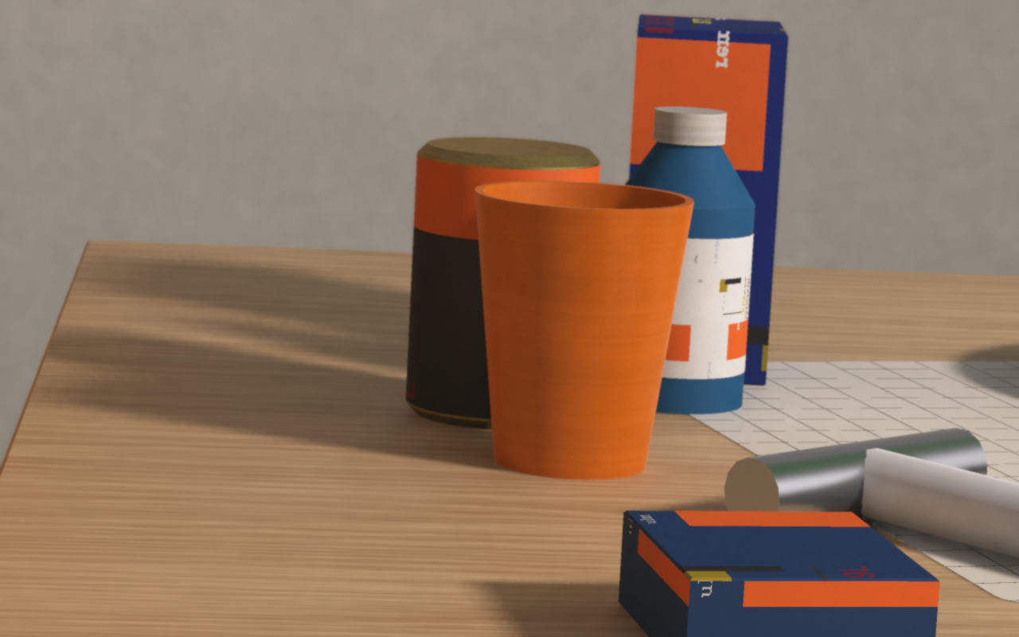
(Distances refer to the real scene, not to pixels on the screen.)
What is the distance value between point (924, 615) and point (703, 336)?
39.0 cm

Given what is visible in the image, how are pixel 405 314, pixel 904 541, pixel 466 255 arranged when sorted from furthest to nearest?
pixel 405 314, pixel 466 255, pixel 904 541

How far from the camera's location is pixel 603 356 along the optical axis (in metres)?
1.14

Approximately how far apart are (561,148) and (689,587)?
39.5cm

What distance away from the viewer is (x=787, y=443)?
123.3 centimetres

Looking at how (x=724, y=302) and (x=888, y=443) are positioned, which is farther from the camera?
(x=724, y=302)

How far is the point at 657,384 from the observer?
116.2 cm

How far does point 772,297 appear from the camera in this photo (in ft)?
5.30

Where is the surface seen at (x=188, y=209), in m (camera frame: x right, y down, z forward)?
(-0.448, -0.152, 4.317)

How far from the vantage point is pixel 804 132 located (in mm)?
4626

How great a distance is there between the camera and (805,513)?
38.33 inches

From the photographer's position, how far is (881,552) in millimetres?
926

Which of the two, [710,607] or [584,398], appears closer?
[710,607]

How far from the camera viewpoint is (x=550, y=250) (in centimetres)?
112.7

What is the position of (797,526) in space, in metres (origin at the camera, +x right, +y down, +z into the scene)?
(0.089, 0.064, 0.955)

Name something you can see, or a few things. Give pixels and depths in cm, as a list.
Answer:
- box (770, 576): 89.0 cm
- cup (577, 320): 113.2 cm

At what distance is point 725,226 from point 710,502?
185mm

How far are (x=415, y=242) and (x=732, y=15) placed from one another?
3354mm
